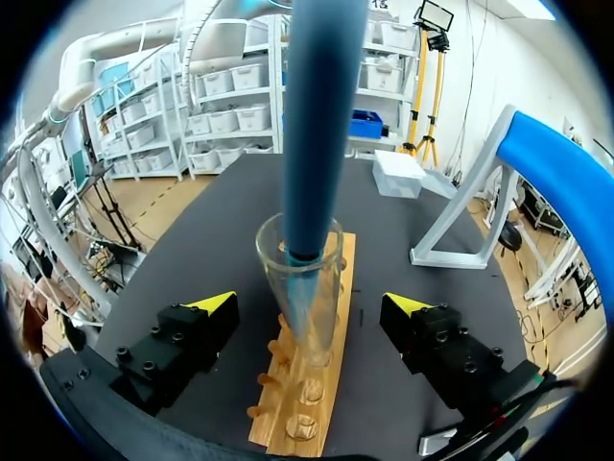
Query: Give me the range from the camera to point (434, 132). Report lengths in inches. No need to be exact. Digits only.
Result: 72
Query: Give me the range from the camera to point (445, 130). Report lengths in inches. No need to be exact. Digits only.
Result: 70
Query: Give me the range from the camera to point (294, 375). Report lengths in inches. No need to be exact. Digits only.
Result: 4
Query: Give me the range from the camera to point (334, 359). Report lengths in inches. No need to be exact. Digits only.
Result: 5
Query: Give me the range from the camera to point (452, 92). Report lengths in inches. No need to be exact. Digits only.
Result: 57
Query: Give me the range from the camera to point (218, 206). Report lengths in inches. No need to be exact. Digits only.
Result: 16
